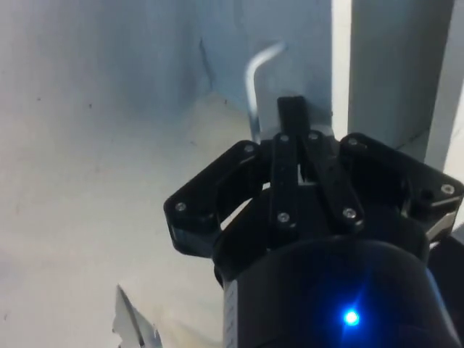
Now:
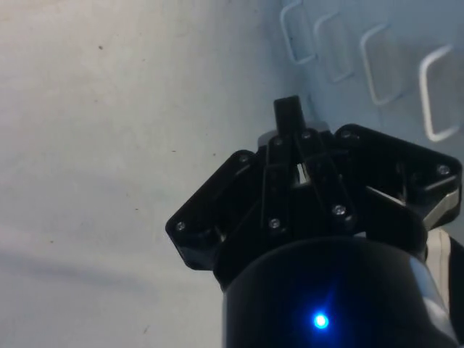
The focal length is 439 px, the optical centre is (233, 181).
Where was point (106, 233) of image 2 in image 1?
out of view
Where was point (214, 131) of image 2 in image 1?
[90, 77]
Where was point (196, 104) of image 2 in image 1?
[67, 40]
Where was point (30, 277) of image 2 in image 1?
out of view
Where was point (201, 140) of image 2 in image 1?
[73, 87]
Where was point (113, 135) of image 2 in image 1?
out of view
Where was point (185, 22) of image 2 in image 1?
out of view
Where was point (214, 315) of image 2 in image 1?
[90, 289]
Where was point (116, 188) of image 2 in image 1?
out of view
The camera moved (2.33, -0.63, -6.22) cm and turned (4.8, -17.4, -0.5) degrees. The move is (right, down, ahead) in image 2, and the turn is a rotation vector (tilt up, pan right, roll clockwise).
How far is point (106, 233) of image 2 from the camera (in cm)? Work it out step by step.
Same point in image 1: out of view, so can't triangulate
Depth by eye: about 60.7 cm
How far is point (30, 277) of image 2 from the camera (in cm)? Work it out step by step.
Same point in image 1: out of view, so can't triangulate
Depth by eye: about 60.1 cm
